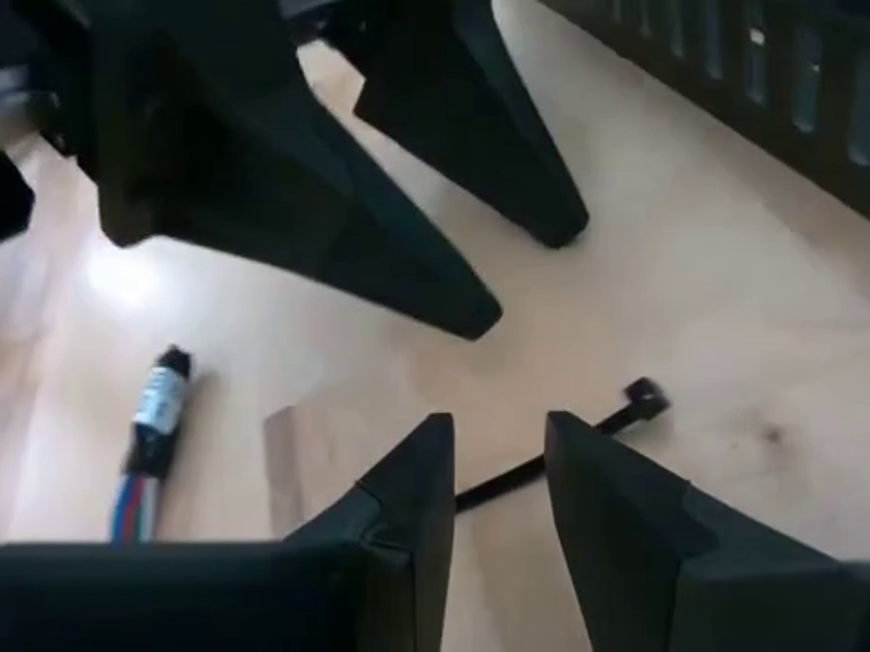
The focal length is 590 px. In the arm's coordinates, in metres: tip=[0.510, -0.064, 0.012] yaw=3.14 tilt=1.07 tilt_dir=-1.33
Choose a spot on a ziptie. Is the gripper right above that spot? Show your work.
Ziptie: at (504, 484)
Where the gripper would land: (525, 458)
Error right in the image ≈ -0.004 m
Error up in the image ≈ -0.005 m
Image right, in the arm's axes = (cos(yaw), sin(yaw)) = (cos(3.14), sin(3.14)) = (-1.000, 0.002)
Image up, in the arm's axes = (-sin(yaw), cos(yaw)) = (-0.002, -1.000)
Move = error right × image right + error up × image up = -0.004 × (-1.000, 0.002) + (-0.005) × (-0.002, -1.000) = (0.004, 0.005) m
Target = tip + move = (0.510, -0.064) + (0.004, 0.005) = (0.514, -0.059) m
Distance to move = √(0.004² + 0.005²) = 0.006 m
Lined up (within 0.02 m)? 0.006 < 0.02, so yes
